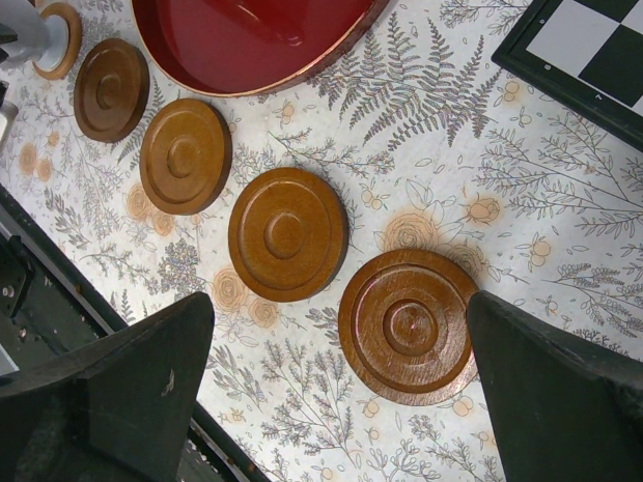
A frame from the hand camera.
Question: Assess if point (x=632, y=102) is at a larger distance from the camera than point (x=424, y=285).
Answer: no

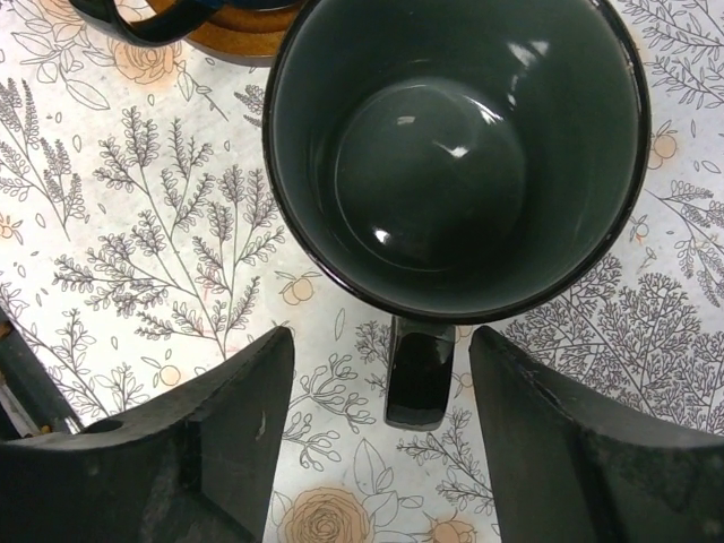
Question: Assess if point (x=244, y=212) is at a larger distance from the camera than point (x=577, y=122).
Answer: yes

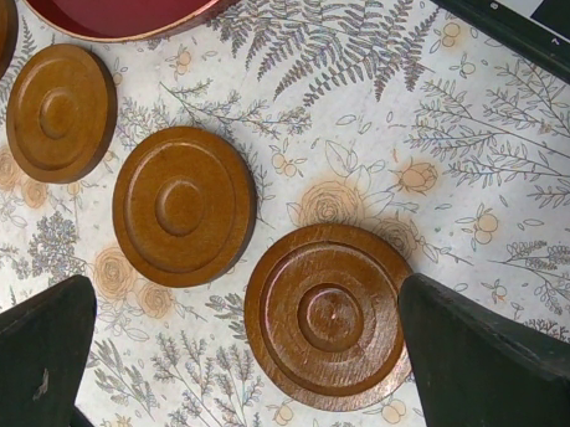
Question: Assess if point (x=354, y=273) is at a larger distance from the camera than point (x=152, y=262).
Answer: no

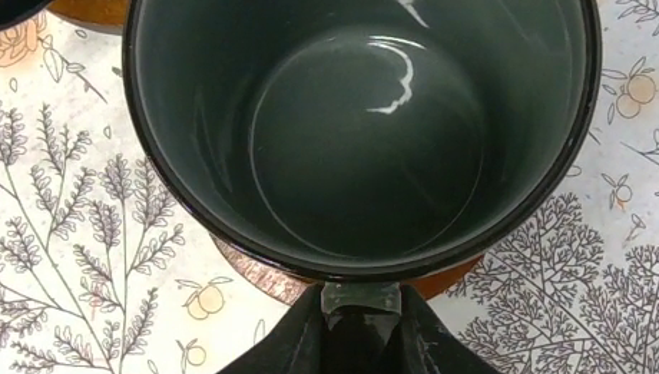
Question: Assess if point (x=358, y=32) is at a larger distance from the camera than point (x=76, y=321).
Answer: no

